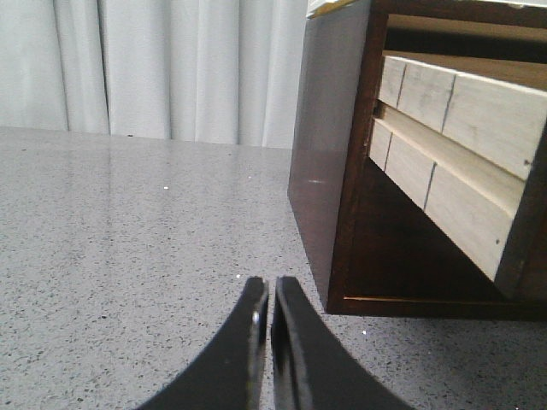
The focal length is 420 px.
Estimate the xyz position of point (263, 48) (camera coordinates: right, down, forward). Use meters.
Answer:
(-0.018, -0.240, 0.725)

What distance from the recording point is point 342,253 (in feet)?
0.925

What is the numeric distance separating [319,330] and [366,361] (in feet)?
0.635

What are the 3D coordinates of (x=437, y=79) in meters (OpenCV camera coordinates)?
(0.070, -0.047, 0.183)

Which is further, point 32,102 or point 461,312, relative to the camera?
point 32,102

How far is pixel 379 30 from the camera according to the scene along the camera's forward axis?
0.240m

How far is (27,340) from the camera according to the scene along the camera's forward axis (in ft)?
0.818

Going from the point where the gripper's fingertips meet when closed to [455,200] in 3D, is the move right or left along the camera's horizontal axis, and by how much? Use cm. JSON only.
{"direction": "right", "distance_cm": 7.0}

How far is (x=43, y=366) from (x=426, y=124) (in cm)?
23.5

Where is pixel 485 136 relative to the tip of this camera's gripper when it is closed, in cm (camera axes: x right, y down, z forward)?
(7.2, -5.1, 2.7)

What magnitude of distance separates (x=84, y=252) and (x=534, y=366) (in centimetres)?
33.7

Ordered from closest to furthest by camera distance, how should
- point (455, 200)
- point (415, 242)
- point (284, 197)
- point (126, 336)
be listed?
point (455, 200) < point (126, 336) < point (415, 242) < point (284, 197)

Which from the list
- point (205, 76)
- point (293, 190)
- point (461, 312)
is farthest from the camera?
point (205, 76)

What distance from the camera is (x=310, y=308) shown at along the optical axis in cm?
9.4

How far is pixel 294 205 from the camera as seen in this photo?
0.469m

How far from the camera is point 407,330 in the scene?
289 millimetres

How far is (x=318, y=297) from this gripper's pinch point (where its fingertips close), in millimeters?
209

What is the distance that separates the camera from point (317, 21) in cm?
38.2

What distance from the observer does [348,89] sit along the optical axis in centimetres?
26.8

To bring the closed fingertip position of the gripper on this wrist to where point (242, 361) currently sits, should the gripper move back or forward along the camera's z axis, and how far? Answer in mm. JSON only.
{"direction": "back", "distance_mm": 43}

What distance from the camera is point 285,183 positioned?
0.581 meters

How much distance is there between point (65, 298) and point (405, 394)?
0.226m

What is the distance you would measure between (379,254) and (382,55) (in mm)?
128

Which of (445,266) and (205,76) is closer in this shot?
(445,266)

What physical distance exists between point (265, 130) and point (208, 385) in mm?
715

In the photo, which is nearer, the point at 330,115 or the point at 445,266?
the point at 445,266

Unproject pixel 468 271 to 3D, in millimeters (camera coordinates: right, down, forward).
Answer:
(135, 58, 295)
